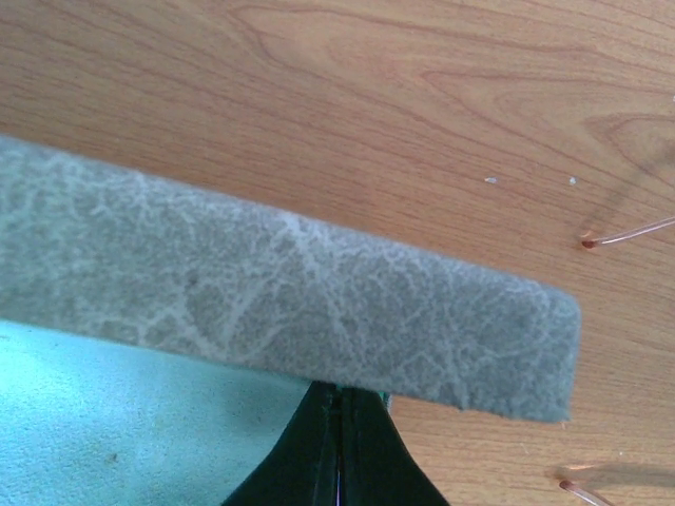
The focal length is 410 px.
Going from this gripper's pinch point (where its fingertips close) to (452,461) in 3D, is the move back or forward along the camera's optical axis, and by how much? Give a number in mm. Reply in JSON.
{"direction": "forward", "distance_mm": 36}

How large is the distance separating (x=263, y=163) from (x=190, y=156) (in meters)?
0.02

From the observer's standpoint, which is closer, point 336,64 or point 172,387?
point 172,387

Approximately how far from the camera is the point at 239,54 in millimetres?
130

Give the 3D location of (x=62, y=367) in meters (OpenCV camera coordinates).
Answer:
(-0.069, 0.029, 0.103)

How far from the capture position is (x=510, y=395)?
0.05 m

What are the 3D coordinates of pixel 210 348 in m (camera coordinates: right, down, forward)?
(-0.013, 0.010, 0.041)

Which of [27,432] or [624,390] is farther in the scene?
[624,390]

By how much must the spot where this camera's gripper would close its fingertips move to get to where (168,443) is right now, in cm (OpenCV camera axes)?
(-4.6, 1.8, 1.1)

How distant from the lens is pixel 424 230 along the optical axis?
0.455 feet

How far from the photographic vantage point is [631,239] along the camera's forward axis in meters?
0.16

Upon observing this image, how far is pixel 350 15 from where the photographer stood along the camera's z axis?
0.464 feet

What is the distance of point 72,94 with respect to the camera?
0.12 meters

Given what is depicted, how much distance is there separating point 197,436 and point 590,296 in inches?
5.57

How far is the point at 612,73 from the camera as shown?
168 mm

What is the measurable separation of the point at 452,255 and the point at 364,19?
8.7 cm

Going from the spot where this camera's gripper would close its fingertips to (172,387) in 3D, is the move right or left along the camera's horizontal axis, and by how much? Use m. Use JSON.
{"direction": "left", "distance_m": 0.044}

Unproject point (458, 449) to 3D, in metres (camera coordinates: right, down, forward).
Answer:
(0.039, 0.064, 0.133)

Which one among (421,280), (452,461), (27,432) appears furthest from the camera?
(452,461)

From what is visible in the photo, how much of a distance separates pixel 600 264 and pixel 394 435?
0.13 m

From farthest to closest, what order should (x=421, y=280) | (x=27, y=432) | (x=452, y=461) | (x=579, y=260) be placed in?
(x=579, y=260)
(x=452, y=461)
(x=27, y=432)
(x=421, y=280)

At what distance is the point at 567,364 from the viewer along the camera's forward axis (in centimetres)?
5.0

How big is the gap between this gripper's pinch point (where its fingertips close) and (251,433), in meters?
0.03

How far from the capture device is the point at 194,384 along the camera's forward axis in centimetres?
10.7

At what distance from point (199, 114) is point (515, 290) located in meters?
0.11

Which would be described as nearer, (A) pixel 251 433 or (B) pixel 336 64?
(A) pixel 251 433

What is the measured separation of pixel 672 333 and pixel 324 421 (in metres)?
0.16
